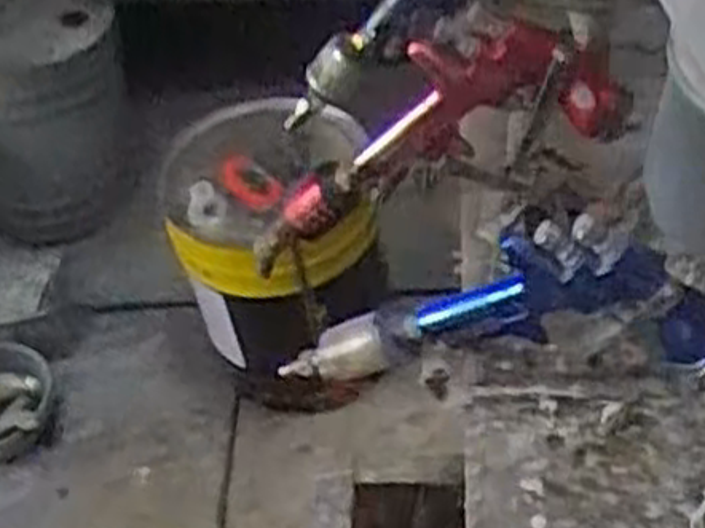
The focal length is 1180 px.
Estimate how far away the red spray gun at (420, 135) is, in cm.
74.8
